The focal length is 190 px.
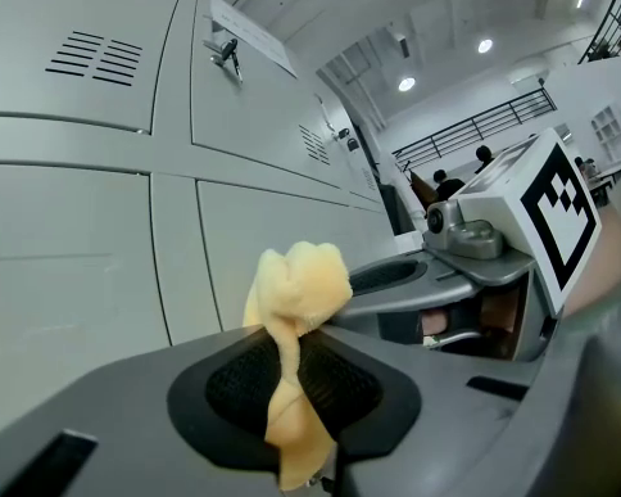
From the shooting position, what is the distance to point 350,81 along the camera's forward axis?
3.286m

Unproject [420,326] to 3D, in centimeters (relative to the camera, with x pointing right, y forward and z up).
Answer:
(5.4, 8.8, -3.9)

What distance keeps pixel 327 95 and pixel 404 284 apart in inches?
24.53

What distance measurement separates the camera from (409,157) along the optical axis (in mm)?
4857

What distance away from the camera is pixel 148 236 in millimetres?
83

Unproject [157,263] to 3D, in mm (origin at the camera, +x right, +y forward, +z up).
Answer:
(-80, 85, -10)

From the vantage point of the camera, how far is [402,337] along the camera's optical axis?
0.091 metres

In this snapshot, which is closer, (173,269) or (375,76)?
(173,269)

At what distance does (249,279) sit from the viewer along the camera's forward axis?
5.26 inches

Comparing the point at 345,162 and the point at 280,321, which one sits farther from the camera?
the point at 345,162

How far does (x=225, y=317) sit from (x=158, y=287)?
4.5 cm

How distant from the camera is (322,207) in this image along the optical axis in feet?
0.825

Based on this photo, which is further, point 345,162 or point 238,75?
point 345,162

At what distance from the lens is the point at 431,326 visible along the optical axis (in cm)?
9.0

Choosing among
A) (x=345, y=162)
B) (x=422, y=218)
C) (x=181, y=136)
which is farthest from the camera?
(x=422, y=218)

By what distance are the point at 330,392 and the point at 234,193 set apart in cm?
14.1

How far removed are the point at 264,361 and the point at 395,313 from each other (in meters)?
0.068

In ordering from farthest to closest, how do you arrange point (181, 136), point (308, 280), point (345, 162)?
point (345, 162) > point (181, 136) > point (308, 280)

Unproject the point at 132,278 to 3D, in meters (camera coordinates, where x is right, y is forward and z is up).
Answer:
(-0.086, 0.073, -0.017)

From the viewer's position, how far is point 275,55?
0.926 feet

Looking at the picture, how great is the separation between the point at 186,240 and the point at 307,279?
0.249 feet

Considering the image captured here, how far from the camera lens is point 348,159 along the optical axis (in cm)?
42.3

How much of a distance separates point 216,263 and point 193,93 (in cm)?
15.1
